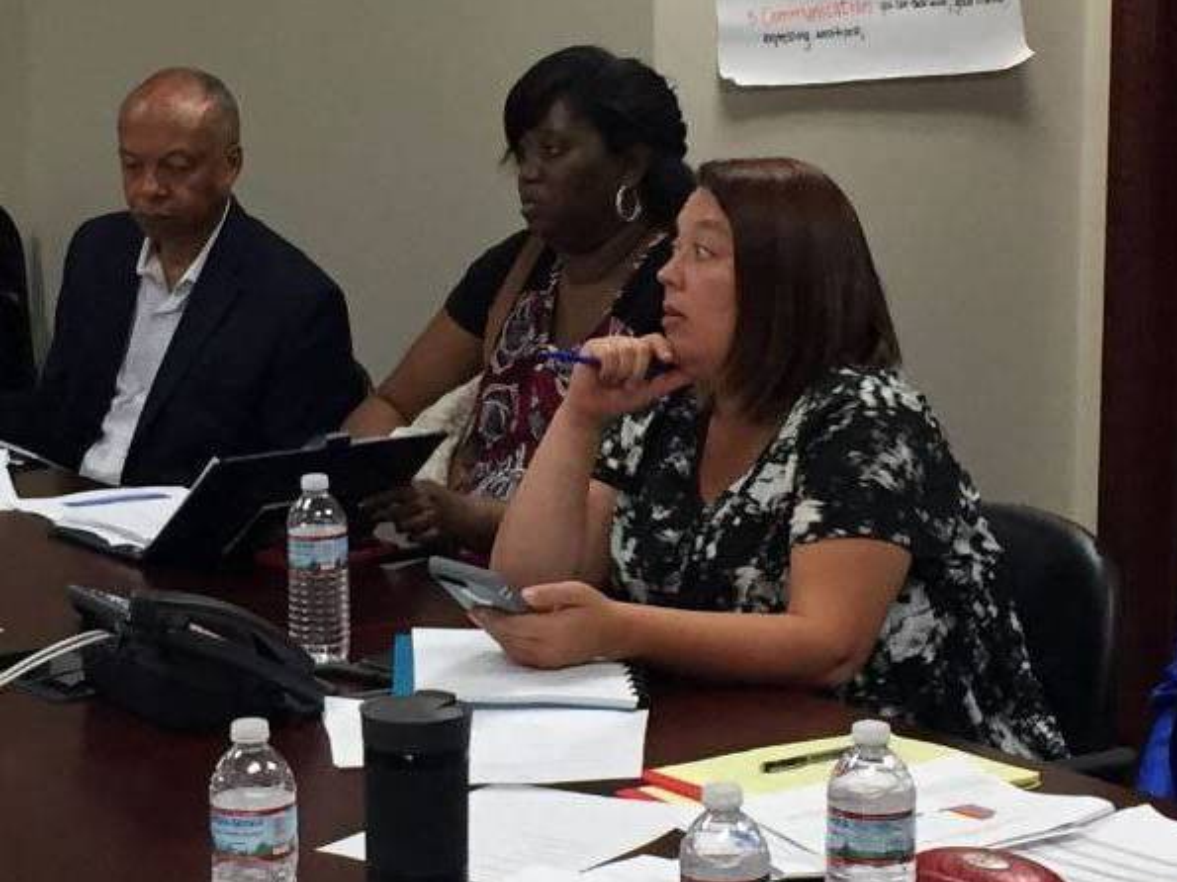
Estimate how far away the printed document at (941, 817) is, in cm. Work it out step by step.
Edge pixels: (772, 847), (1108, 801)
Actual size ≈ 28.7 cm
Size in pixels = √((1108 - 772)² + (847 - 801)²) = 339 px
Focal length ≈ 2360 px
Distance = focal length × actual size / size in pixels = 2360 × 28.7 / 339 = 199.8 cm
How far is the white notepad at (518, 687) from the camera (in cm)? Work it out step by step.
Edge pixels: (394, 651), (640, 699)
Actual size ≈ 26.2 cm
Size in pixels = √((640 - 394)² + (699 - 651)²) = 251 px
Distance = focal length × actual size / size in pixels = 2360 × 26.2 / 251 = 246.3 cm
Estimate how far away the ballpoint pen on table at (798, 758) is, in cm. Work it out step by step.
Edge pixels: (759, 769), (845, 751)
Actual size ≈ 8.0 cm
Size in pixels = √((845 - 759)² + (769 - 751)²) = 88 px
Distance = focal length × actual size / size in pixels = 2360 × 8.0 / 88 = 214.5 cm
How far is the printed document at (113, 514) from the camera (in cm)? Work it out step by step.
Edge pixels: (19, 508), (179, 508)
Actual size ≈ 23.3 cm
Size in pixels = 179 - 19 = 160 px
Distance = focal length × actual size / size in pixels = 2360 × 23.3 / 160 = 343.7 cm
